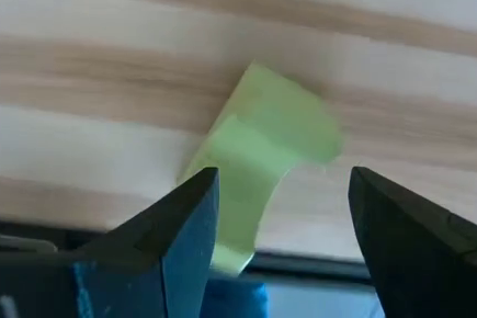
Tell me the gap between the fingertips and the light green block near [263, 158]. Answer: The light green block near [263, 158] is 0.7 inches away.
